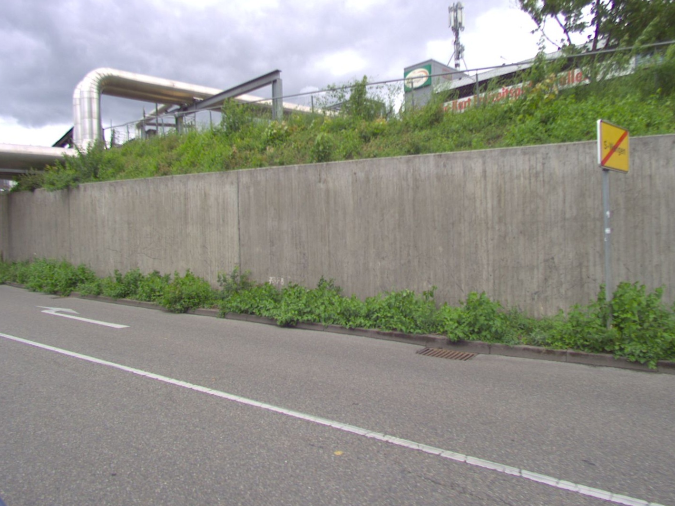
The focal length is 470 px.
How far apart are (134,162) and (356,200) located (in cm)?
1243

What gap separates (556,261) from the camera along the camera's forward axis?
758 centimetres

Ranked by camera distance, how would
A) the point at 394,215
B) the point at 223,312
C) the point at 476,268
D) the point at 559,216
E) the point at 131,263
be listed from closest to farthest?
the point at 559,216
the point at 476,268
the point at 394,215
the point at 223,312
the point at 131,263

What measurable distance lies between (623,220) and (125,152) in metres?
20.9

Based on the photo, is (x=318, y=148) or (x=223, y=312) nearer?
(x=223, y=312)

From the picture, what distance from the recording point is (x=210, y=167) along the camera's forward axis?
1414 cm

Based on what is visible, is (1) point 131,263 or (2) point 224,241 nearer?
(2) point 224,241

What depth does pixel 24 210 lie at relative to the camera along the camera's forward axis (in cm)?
2273

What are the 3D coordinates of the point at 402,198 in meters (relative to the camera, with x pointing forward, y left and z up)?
(9.16, -1.26, 1.04)

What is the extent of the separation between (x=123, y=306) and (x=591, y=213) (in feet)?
35.5

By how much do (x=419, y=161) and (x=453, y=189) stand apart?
33.3 inches

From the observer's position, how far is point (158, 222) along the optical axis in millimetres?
14060

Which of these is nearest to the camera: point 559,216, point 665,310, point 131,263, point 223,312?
point 665,310

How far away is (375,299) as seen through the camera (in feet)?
31.5

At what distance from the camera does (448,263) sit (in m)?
8.70

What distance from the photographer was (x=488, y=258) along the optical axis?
8236 mm

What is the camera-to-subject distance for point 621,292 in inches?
273

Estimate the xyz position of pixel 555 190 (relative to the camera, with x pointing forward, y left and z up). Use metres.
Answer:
(7.54, -3.49, 0.97)

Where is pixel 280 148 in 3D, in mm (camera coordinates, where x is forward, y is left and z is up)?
(13559, 1619, 2932)

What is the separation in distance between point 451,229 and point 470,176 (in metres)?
0.99

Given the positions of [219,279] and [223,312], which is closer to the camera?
[223,312]

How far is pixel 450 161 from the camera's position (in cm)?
856

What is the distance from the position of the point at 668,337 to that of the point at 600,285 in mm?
1401
